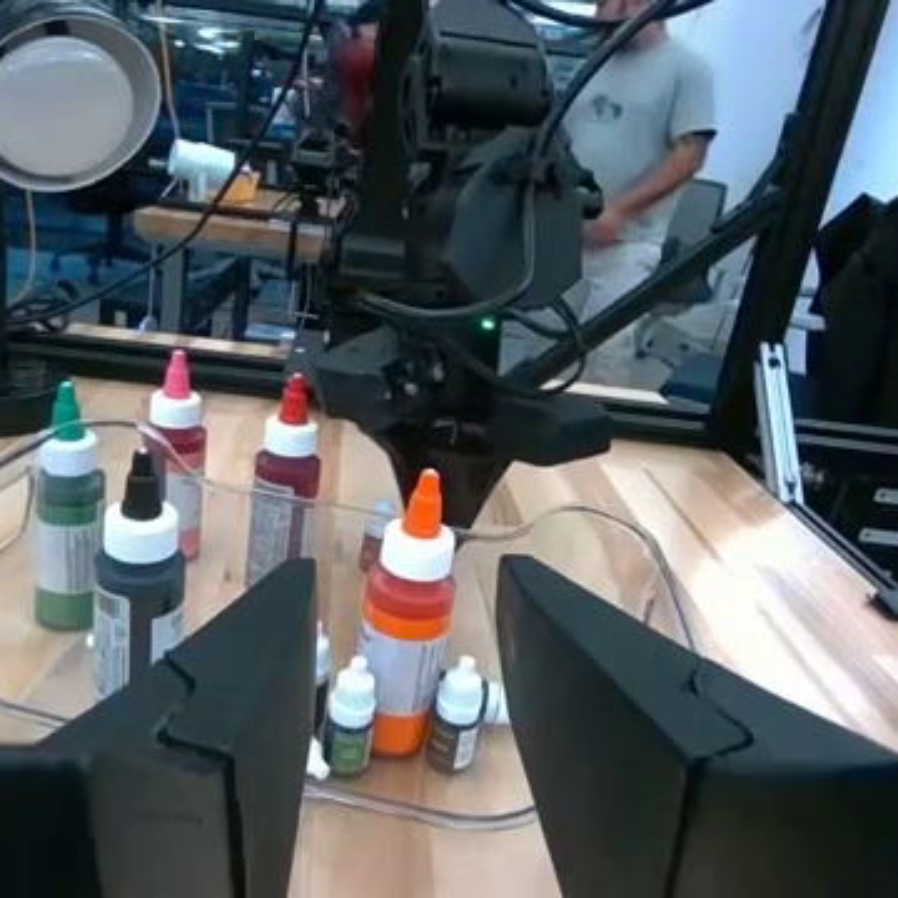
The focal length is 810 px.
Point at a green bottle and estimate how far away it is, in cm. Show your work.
Location: (71, 485)
Edges: (69, 382), (69, 629)
Apparent size = 629 - 382 = 247 px
Real size ≈ 12.0 cm
Distance from the camera = focal length * real size / apparent size = 810 * 12.0 / 247 = 39.4 cm
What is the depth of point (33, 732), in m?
0.329
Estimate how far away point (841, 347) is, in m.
2.175
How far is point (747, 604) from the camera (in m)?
0.503
